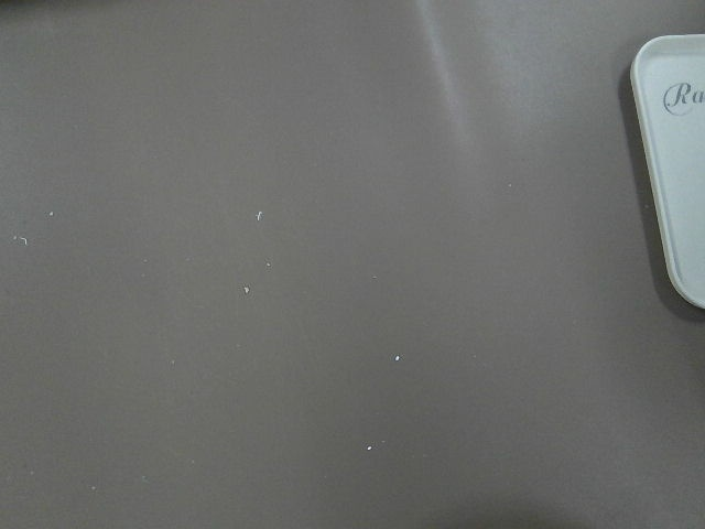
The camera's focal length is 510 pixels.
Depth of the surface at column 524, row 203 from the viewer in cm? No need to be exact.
Judging by eye, the surface at column 524, row 203 is 39 centimeters from the camera.
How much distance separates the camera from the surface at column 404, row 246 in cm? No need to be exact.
The distance from the camera to the surface at column 404, row 246 comes out to 38 centimeters.
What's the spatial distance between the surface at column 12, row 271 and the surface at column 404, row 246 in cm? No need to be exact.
Measured point to point, the surface at column 12, row 271 and the surface at column 404, row 246 are 28 centimeters apart.
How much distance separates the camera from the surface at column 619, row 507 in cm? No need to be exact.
In camera coordinates, the surface at column 619, row 507 has a depth of 36 centimeters.
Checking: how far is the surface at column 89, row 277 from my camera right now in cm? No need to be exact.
The surface at column 89, row 277 has a depth from the camera of 36 centimeters.
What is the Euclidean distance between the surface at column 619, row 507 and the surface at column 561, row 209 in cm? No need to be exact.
The actual distance between the surface at column 619, row 507 and the surface at column 561, row 209 is close to 22 centimeters.
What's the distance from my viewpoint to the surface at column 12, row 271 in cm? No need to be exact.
From the lens, the surface at column 12, row 271 is about 36 centimeters away.
